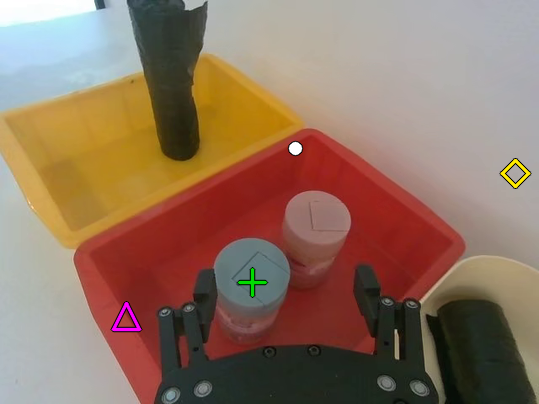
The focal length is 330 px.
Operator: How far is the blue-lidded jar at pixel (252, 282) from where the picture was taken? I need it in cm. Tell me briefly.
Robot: It's roughly 20.7 centimeters from the lens.
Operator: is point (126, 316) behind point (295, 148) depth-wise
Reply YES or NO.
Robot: NO
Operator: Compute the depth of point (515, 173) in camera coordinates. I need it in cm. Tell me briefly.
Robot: 26.6 centimeters or so.
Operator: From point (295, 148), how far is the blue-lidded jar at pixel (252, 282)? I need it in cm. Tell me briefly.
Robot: About 16.3 centimeters.
